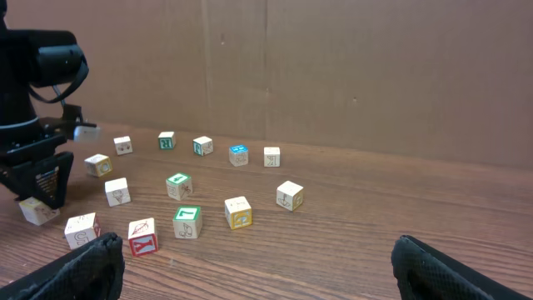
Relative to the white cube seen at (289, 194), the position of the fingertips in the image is lower.
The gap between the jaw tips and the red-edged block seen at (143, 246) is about 0.282 m.
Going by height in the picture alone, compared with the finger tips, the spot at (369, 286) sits lower.
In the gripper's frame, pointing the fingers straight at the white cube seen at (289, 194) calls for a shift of 0.035 m right and 0.154 m down.
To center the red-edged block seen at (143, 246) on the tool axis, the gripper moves 0.146 m left and 0.169 m down.
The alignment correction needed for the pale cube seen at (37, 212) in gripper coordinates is 0.312 m left and 0.161 m down.
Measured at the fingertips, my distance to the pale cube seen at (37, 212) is 0.416 m.
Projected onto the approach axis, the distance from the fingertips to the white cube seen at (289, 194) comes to 0.260 m.
